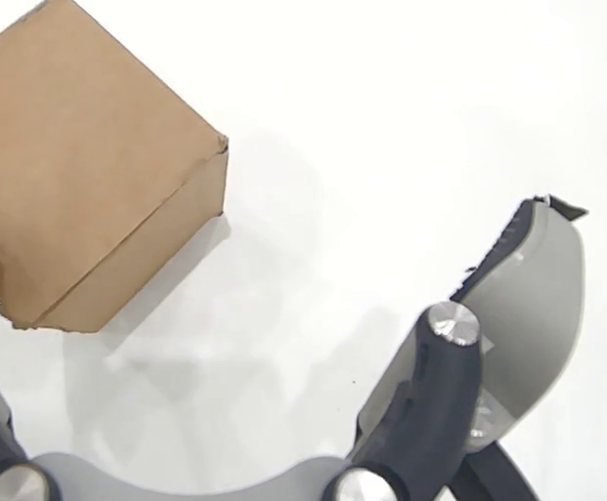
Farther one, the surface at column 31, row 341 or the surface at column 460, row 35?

the surface at column 460, row 35

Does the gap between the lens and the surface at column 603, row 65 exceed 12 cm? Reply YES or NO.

YES

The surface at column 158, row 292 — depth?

20.3 cm

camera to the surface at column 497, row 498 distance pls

8.9 cm

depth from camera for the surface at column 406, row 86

24.1 cm

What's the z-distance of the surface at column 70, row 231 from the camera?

12.4 cm

